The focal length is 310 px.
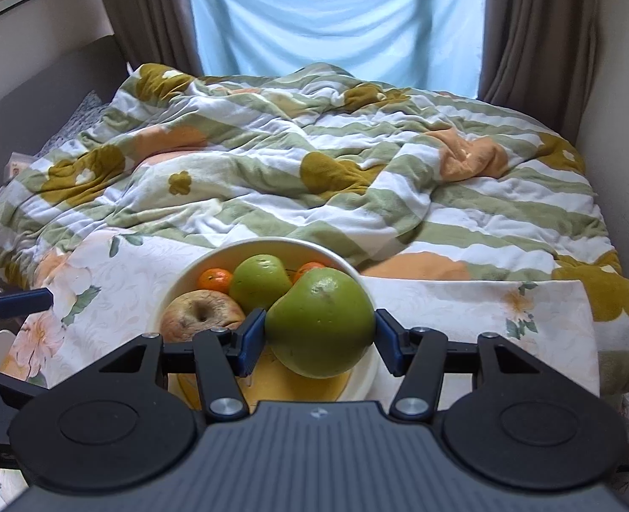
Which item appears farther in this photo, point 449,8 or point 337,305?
point 449,8

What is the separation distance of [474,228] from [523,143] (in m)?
0.371

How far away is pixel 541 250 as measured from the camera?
45.7cm

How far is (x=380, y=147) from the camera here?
71.8 cm

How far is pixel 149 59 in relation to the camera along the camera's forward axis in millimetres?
1117

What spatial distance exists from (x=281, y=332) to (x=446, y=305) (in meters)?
0.208

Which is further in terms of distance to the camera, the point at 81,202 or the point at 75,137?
the point at 75,137

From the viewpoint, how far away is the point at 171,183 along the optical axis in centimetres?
67.1

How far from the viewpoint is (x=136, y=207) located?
26.08 inches

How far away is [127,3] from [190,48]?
0.436 m

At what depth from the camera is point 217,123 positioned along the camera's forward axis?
0.777m

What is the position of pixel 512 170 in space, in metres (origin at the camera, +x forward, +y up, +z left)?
(0.642, 0.203, -0.487)

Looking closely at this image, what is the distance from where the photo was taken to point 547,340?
0.226 metres

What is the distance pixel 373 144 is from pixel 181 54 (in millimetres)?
1050

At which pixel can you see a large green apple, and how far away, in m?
(319, 323), 0.112 m

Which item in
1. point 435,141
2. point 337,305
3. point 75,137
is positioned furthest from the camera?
point 75,137

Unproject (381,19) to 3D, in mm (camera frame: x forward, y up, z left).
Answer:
(979, 938, -267)

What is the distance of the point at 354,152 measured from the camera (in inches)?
29.26
